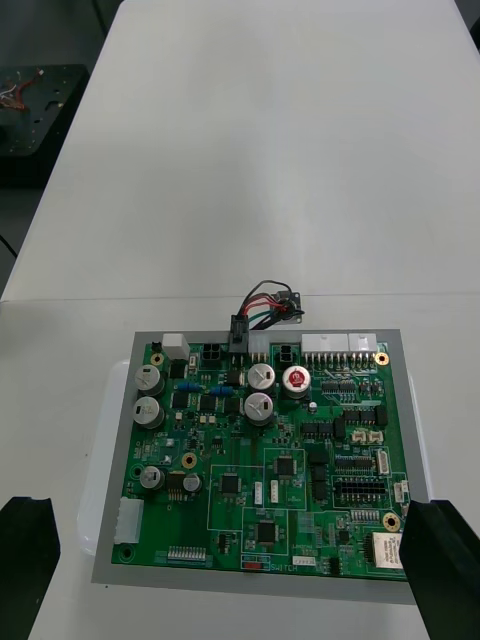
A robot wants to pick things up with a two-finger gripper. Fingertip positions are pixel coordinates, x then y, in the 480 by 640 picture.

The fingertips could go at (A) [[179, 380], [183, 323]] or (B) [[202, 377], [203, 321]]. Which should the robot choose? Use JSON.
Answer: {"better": "A", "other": "slips"}

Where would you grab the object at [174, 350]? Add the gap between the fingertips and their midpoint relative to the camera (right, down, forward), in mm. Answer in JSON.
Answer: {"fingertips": [[177, 372], [181, 331]], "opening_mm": 32, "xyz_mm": [-39, 22, 281]}

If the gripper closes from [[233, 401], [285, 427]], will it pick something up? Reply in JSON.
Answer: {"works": true}

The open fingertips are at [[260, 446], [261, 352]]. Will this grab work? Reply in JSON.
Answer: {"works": true}

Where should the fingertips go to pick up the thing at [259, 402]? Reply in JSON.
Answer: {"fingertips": [[256, 439], [266, 358]]}

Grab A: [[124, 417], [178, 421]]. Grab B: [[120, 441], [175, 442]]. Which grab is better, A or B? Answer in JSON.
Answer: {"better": "A", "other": "slips"}

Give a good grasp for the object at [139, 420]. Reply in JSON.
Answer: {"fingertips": [[107, 418], [198, 408]]}

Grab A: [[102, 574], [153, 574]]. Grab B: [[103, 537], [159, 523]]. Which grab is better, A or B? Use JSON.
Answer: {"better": "B", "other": "misses"}

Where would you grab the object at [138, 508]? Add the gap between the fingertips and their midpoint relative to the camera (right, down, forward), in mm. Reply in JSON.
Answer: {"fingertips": [[104, 520], [159, 522]], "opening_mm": 35, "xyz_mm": [-63, 122, 238]}

